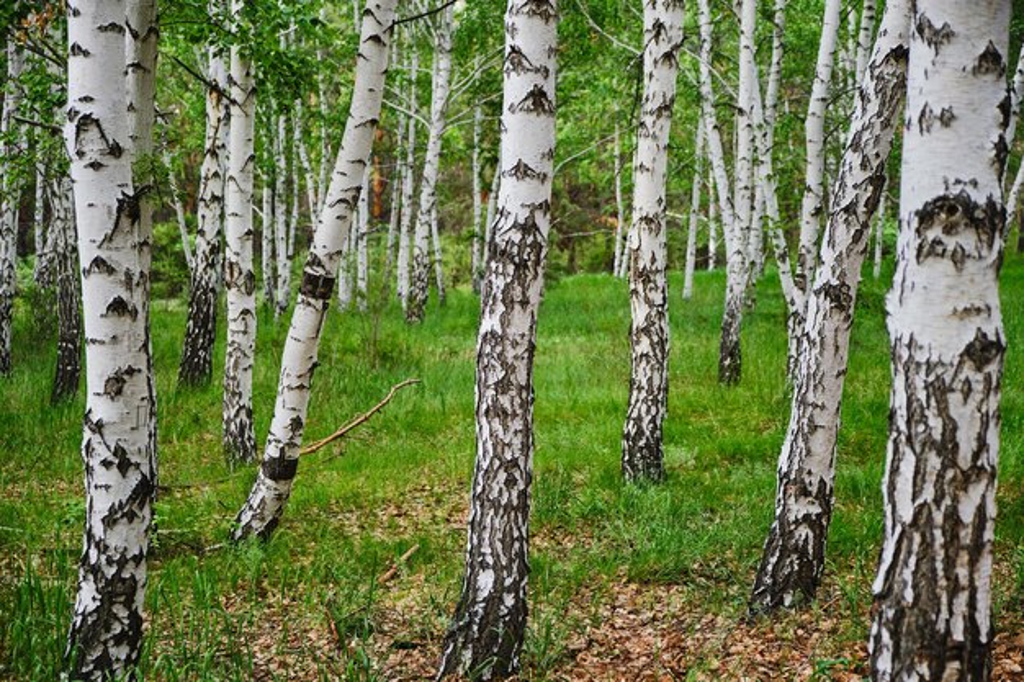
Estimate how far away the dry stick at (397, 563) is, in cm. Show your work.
Opposite edges: (379, 583), (419, 544)
Physical size ~ 35.5 cm
Size in the image = sqrt((419 - 379)**2 + (583 - 544)**2) = 56 px
Focal length ~ 820 px
Depth = focal length * physical size / size in the image = 820 * 35.5 / 56 = 519.8 cm
